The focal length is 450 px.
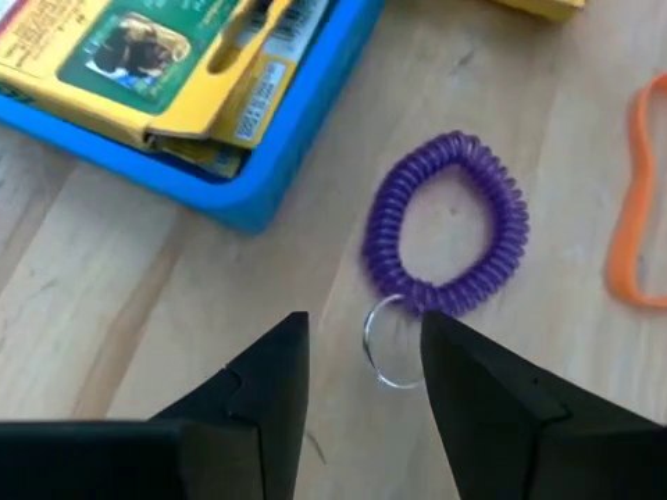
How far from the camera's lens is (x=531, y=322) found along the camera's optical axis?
0.126 metres

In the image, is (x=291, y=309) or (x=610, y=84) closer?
(x=291, y=309)

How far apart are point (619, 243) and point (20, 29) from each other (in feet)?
0.575

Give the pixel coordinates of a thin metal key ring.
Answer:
(386,342)

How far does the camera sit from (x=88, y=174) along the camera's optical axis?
0.145 m

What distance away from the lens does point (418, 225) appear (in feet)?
0.443

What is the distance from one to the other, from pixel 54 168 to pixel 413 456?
0.142 m

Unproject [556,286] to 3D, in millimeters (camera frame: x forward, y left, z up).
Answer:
(129, -63, -10)

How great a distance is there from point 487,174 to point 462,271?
0.104 feet

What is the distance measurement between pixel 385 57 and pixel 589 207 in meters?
0.082

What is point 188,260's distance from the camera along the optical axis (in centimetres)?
13.4

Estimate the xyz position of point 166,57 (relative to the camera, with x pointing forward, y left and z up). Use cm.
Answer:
(11.1, 4.2, 4.8)

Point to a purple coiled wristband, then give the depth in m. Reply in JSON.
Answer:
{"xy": [446, 224], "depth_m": 0.135}

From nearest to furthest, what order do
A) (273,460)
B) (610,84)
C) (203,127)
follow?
(273,460), (203,127), (610,84)

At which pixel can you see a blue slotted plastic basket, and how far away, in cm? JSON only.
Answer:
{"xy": [228, 196], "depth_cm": 8.1}

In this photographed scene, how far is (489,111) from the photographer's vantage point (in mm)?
148

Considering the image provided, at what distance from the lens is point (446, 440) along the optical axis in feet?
0.295

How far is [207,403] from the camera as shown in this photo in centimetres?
6.2

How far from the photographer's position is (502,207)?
135 millimetres

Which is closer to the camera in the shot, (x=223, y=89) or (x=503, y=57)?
(x=223, y=89)
